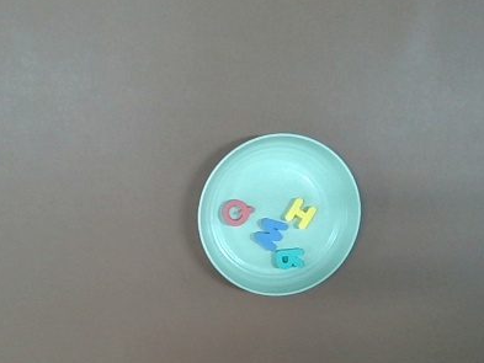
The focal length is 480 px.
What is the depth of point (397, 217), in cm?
61.3
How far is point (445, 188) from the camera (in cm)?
60.7
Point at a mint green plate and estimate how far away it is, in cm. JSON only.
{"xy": [274, 169], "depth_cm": 58.8}
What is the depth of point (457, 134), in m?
0.59
